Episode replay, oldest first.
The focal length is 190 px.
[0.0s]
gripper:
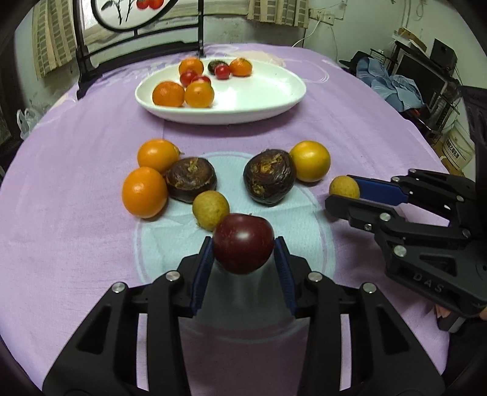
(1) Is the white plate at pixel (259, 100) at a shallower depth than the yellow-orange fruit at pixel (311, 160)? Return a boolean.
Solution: False
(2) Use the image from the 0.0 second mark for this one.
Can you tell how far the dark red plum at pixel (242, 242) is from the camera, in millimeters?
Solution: Around 97 millimetres.
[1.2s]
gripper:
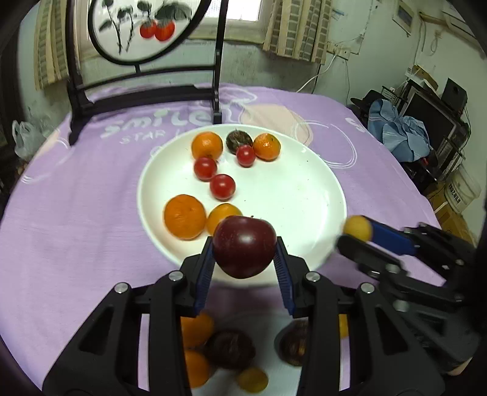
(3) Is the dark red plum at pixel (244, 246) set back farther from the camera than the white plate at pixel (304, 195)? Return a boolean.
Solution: False
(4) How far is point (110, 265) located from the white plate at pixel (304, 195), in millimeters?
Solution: Around 254 millimetres.
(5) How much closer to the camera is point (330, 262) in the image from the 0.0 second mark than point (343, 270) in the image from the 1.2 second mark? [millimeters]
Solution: 61 millimetres.
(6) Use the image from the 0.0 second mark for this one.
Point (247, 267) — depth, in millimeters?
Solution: Around 99 millimetres.
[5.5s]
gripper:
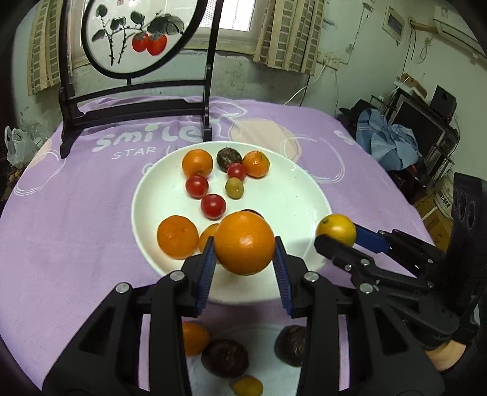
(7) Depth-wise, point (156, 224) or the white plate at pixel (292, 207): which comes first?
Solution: Point (156, 224).
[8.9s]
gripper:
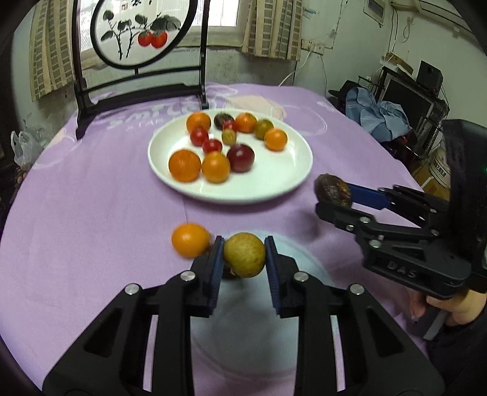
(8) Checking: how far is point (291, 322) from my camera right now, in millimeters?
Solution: Around 141 millimetres.
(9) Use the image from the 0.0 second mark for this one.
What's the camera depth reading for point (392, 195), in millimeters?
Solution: Around 109 millimetres.
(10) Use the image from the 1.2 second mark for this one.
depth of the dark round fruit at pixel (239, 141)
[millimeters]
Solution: Around 273 millimetres.
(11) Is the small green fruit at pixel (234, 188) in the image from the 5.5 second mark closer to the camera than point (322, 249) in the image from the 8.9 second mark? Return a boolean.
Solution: False
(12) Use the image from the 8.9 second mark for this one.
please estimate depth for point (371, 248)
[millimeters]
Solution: Around 84 millimetres.
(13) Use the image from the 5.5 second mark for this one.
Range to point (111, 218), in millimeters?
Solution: Around 197 millimetres.
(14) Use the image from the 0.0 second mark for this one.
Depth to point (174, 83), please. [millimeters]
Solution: Around 194 millimetres.
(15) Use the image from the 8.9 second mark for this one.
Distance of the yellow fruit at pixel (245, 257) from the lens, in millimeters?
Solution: Around 104 millimetres.
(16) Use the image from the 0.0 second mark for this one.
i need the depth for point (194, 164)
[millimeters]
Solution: Around 147 millimetres.
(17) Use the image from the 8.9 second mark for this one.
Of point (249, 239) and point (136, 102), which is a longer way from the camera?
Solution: Point (136, 102).
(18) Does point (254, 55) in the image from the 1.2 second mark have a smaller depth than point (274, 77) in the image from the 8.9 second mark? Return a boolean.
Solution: True
